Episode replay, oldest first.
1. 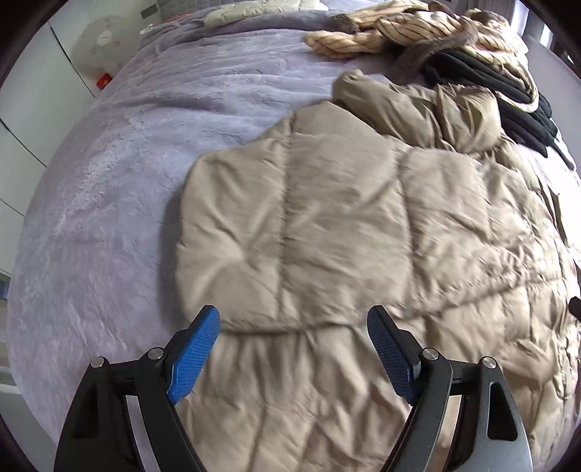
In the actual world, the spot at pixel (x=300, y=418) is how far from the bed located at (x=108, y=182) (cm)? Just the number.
41.5
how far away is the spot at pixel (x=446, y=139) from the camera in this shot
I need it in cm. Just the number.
18.3
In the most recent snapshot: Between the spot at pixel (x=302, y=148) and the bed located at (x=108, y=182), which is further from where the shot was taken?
bed located at (x=108, y=182)
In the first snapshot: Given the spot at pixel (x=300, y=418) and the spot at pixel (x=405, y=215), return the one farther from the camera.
spot at pixel (x=405, y=215)
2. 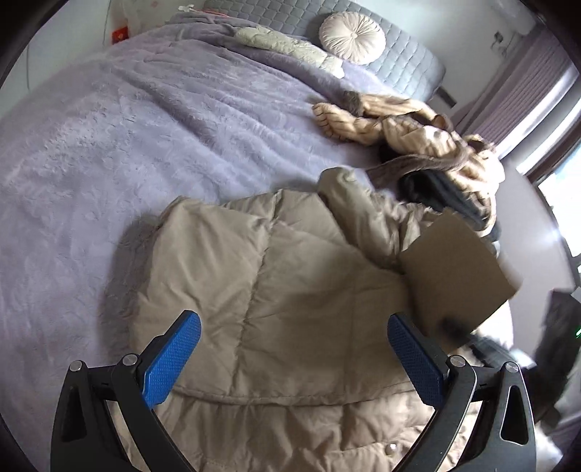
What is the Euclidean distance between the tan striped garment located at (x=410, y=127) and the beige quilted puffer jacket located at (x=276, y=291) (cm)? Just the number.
44.2
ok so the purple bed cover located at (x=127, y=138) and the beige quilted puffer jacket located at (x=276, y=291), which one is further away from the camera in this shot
purple bed cover
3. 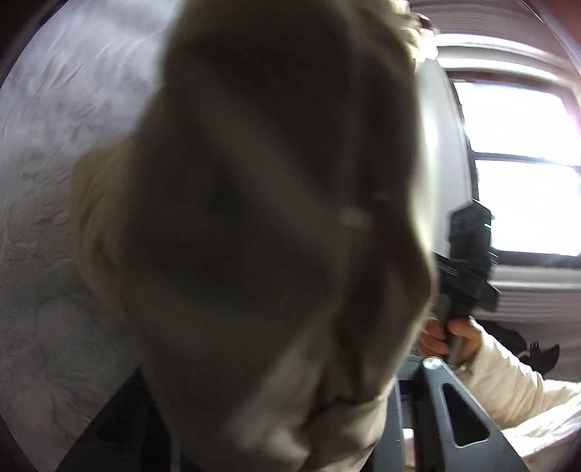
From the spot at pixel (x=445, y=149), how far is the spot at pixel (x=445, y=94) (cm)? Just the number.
38.8
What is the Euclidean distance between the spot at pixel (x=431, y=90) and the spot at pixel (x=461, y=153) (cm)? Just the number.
44.8
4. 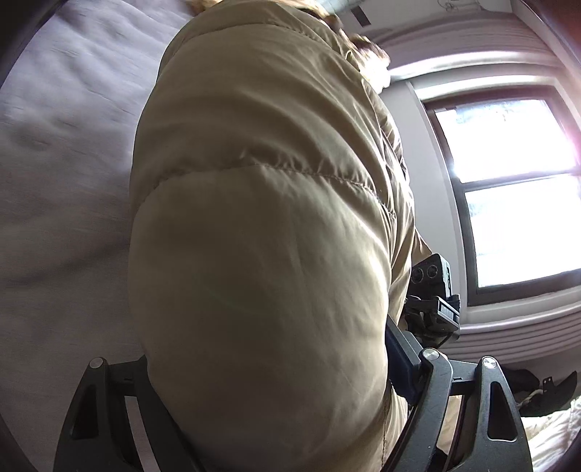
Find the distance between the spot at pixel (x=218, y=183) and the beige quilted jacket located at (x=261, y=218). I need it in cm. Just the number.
1.7
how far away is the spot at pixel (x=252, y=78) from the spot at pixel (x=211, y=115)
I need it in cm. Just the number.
2.4
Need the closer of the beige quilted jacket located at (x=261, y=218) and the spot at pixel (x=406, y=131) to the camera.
beige quilted jacket located at (x=261, y=218)
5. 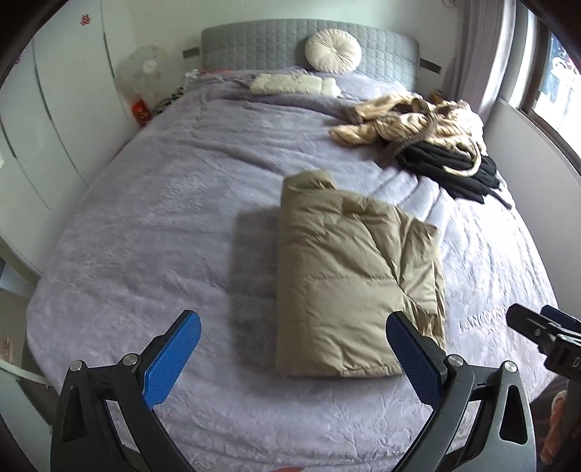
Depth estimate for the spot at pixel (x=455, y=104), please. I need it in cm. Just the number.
53.7
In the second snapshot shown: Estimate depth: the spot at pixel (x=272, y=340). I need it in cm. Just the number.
16.6
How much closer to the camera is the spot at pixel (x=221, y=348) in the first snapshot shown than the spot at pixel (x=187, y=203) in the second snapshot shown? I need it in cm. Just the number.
3.5
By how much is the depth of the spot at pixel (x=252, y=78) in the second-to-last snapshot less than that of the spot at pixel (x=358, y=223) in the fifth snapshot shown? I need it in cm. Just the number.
26.8
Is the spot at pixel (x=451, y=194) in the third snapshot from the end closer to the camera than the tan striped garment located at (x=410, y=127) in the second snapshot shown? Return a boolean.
false
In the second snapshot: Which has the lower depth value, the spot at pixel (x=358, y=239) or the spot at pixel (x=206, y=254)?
spot at pixel (x=206, y=254)
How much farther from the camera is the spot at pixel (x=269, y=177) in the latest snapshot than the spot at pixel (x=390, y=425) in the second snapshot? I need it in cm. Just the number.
42.6
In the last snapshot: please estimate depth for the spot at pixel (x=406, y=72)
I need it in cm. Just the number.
111.4
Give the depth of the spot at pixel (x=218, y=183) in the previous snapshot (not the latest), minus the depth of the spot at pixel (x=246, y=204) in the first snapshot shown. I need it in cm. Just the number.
-11.0
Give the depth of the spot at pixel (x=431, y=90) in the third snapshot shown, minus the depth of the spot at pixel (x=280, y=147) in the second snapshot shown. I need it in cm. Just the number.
57.7
